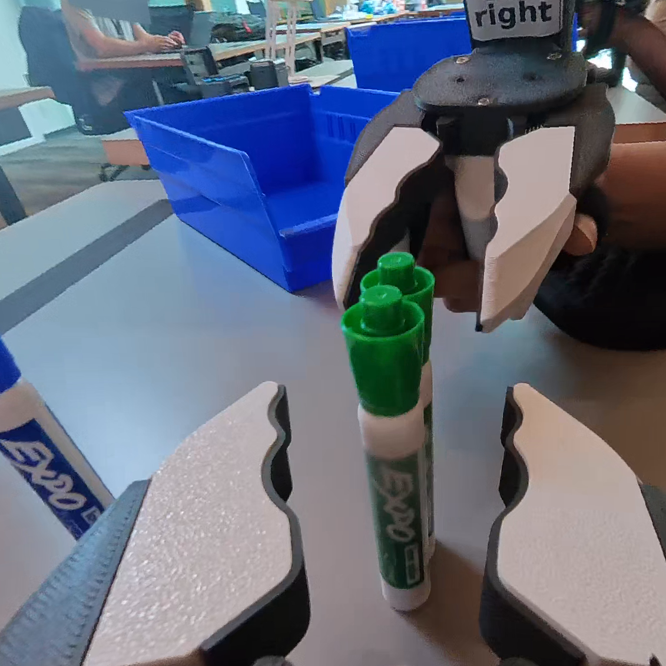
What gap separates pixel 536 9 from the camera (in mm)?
214

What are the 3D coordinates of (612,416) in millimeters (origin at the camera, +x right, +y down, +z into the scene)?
(146, 44, 226)

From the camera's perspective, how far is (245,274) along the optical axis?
0.44 metres

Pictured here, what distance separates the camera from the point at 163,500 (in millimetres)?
86

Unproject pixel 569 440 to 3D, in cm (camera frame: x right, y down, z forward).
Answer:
(5.1, 2.3, 9.4)

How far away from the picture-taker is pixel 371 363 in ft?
0.34

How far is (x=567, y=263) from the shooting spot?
1.097ft

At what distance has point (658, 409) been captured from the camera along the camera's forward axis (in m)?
0.23

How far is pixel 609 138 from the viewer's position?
0.17 m

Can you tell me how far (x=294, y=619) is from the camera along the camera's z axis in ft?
0.23

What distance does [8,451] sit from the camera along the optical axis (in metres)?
0.15

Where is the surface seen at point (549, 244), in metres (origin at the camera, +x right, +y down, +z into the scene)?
(0.071, -0.027, 0.154)
